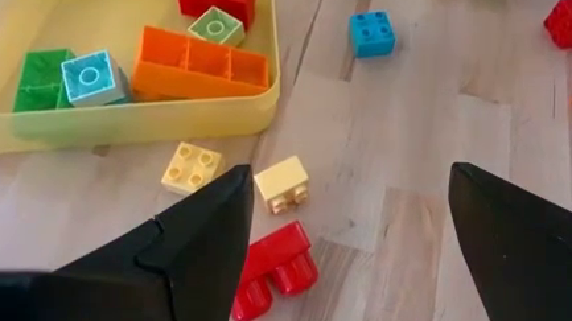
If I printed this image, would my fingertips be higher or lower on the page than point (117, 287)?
higher
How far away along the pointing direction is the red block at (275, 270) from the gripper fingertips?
4.5 inches
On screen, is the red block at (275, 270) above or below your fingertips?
below
